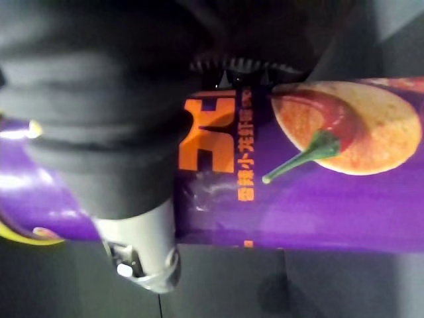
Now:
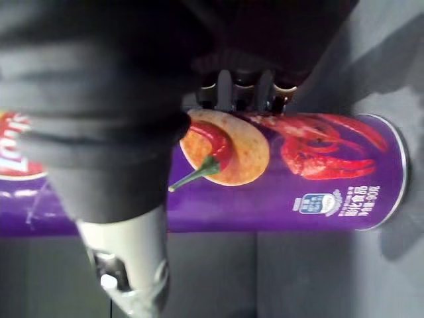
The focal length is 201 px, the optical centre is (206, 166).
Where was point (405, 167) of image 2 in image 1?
out of view
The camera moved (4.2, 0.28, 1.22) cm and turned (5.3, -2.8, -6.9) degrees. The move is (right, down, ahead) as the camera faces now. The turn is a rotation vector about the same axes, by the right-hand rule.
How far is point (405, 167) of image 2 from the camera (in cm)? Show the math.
In image 1: out of view, so can't triangulate
Depth by eye: about 9.4 cm
